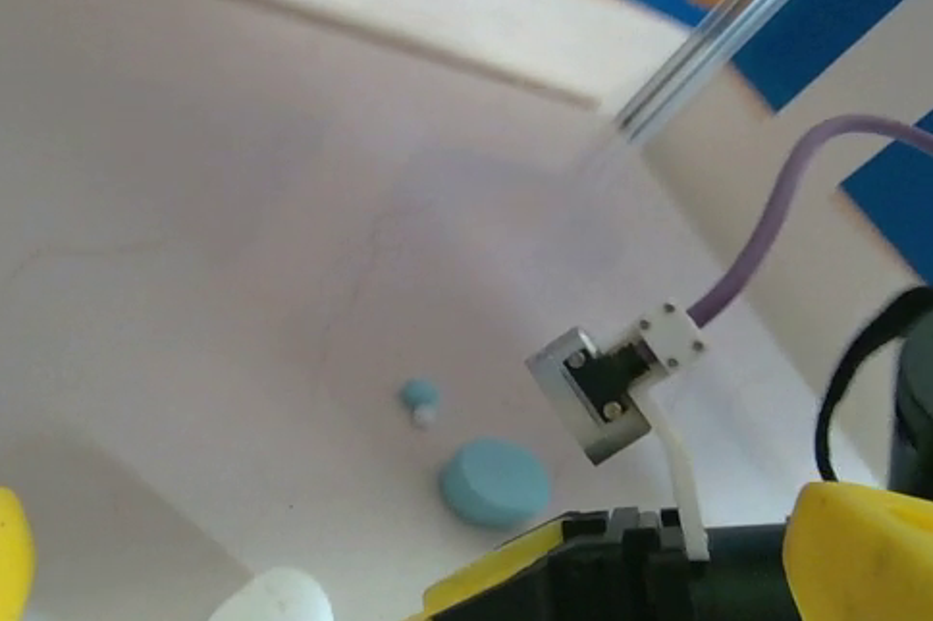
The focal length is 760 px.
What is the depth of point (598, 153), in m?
0.846
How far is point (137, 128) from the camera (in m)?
0.468
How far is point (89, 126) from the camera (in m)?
0.446
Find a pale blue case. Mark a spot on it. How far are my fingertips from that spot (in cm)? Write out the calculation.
Where the fingertips would meet: pixel (406, 524), depth ~ 9.4 cm
Pale blue case: pixel (494, 479), depth ~ 39.8 cm
Forward = object depth - fingertip depth = 39.8 - 9.4 = 30.4 cm
Right of the fingertips ~ 5.1 cm
Down from the fingertips ~ 9.0 cm
Total distance = sqrt(forward**2 + right**2 + down**2) = sqrt(30.4**2 + 5.1**2 + 9.0**2) = 32.1 cm
